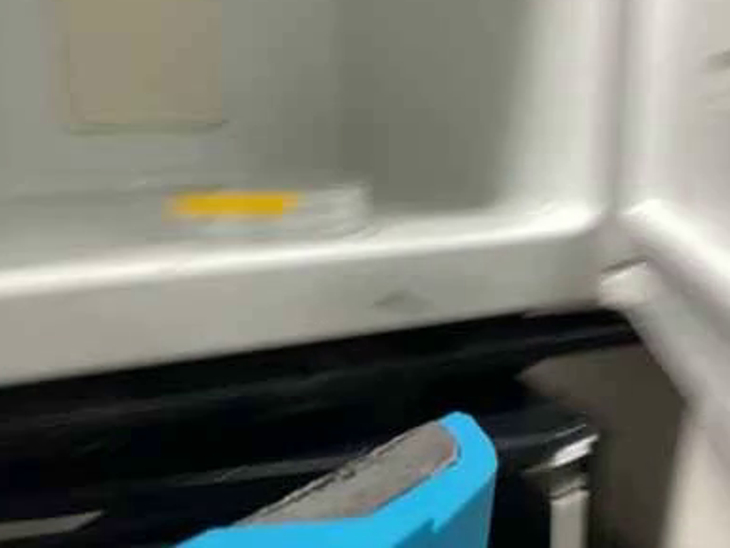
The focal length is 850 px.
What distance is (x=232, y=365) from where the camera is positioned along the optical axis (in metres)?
0.298

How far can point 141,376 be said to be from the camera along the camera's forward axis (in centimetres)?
29.0

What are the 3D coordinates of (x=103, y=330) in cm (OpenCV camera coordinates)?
(-8.7, 1.9, 28.0)

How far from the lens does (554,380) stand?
33.0cm

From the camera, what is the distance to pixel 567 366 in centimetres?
33.1

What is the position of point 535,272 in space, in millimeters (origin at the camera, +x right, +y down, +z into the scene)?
(64, -1, 324)

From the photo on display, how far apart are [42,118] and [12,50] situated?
0.132ft

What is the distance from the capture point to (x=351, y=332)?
0.307 m

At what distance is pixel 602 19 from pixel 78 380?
0.739 feet

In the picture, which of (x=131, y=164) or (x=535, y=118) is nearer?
(x=535, y=118)

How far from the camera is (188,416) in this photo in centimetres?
28.6

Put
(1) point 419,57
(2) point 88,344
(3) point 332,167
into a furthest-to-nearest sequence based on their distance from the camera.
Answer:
(3) point 332,167
(1) point 419,57
(2) point 88,344

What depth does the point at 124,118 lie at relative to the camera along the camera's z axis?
0.532m

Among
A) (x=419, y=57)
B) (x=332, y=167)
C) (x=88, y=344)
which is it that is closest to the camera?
(x=88, y=344)

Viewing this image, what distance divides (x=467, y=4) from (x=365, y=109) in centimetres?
14.3

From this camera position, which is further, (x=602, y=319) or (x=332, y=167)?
(x=332, y=167)

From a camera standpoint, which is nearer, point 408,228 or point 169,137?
point 408,228

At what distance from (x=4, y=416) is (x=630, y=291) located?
228 mm

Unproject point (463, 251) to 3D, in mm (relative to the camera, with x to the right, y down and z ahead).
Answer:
(36, -8, 313)

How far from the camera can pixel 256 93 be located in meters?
0.561

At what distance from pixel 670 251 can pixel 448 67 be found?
175 millimetres

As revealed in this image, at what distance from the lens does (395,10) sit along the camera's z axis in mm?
484
